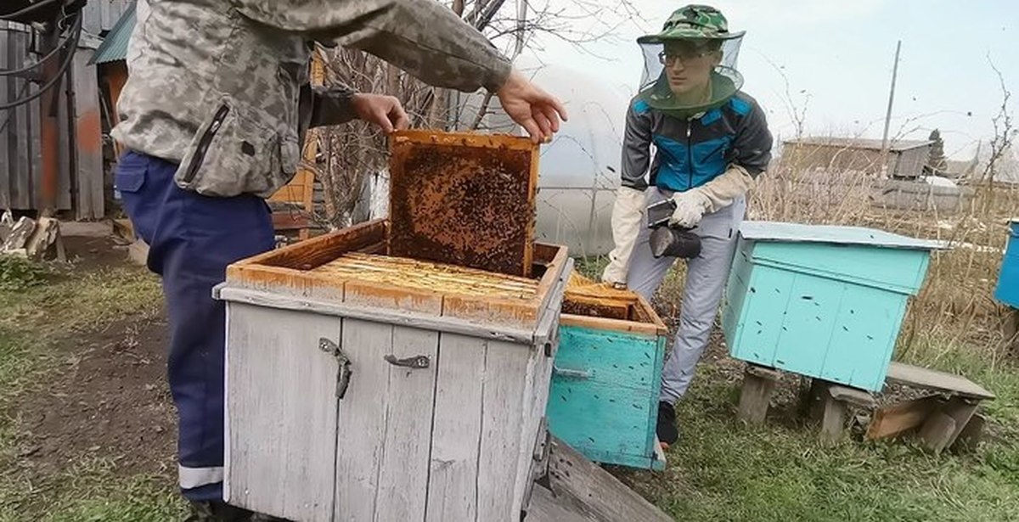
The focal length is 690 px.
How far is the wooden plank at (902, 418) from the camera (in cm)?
335.0
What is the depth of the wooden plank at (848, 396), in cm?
312.9
